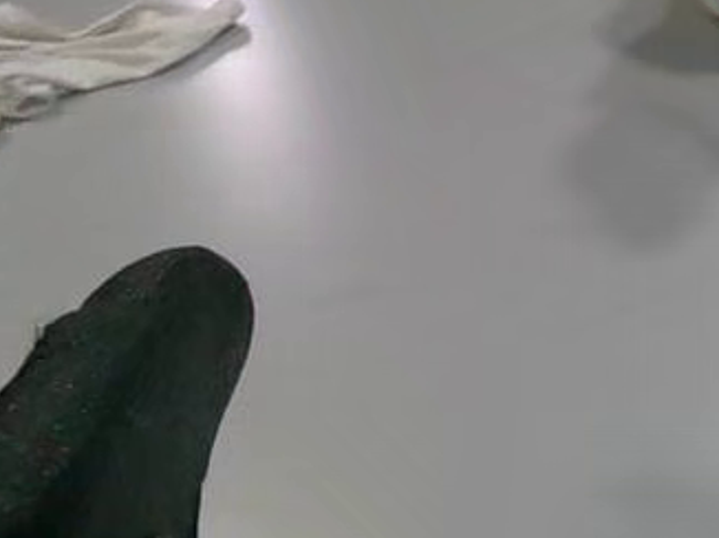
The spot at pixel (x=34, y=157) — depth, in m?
0.445 meters.

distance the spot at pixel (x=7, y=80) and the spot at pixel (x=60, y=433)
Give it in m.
0.459 meters.

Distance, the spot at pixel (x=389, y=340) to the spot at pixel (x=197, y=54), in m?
0.280 meters.

